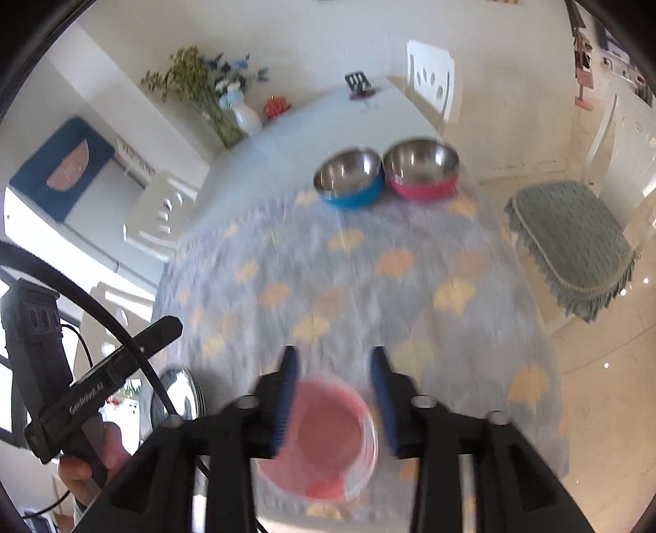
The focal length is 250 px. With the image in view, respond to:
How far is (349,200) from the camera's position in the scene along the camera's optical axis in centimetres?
36.2

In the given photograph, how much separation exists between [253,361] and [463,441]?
1.122 feet

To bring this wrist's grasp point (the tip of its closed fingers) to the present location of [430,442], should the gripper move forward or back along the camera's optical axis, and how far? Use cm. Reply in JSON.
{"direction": "back", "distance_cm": 7.0}

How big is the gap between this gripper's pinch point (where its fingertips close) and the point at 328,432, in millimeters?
195

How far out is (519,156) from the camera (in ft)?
3.138

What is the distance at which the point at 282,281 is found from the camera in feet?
1.328

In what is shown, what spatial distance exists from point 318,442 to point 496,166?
1508 millimetres

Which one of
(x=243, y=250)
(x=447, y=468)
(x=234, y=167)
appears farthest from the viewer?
(x=234, y=167)

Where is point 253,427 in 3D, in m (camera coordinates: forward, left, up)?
(0.075, 0.026, -0.047)

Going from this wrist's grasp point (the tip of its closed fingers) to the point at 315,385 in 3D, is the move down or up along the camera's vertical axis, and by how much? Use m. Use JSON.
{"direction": "down", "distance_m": 0.068}

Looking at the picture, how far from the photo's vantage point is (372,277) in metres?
0.341

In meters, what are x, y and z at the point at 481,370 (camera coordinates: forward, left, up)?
(0.233, -0.169, -0.089)

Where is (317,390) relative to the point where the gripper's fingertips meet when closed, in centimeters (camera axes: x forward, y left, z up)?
(13.7, 1.4, -7.6)

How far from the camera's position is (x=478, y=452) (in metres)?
0.060

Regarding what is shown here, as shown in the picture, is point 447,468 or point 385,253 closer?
point 447,468

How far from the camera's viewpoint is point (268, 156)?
25.99 inches

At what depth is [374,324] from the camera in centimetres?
31.1

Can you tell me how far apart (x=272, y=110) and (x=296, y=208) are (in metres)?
0.623

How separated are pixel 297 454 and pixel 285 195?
0.480 meters

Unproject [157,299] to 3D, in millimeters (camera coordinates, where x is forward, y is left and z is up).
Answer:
(566, 462, -25)

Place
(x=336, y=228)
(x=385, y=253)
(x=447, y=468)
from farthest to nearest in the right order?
(x=336, y=228), (x=385, y=253), (x=447, y=468)

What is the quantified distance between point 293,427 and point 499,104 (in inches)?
55.23

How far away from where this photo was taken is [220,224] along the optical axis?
22.99 inches

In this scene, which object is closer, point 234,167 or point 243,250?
point 243,250

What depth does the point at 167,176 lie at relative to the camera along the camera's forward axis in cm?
77.2

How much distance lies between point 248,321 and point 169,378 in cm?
21.5

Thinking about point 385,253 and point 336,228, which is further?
point 336,228
